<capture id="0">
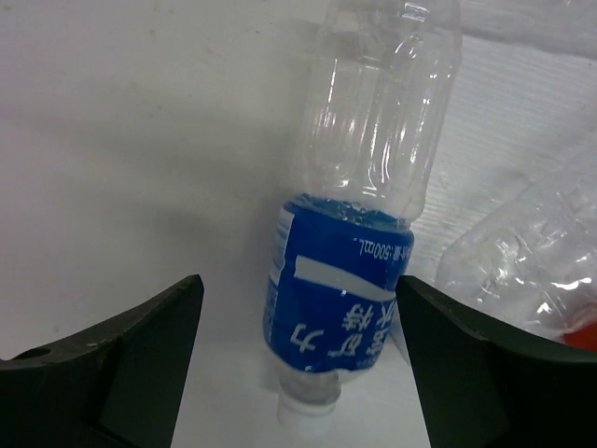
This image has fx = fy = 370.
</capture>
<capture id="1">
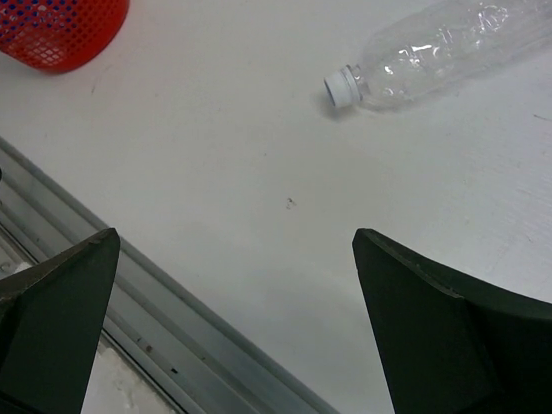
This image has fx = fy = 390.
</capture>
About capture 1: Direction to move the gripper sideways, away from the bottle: left.
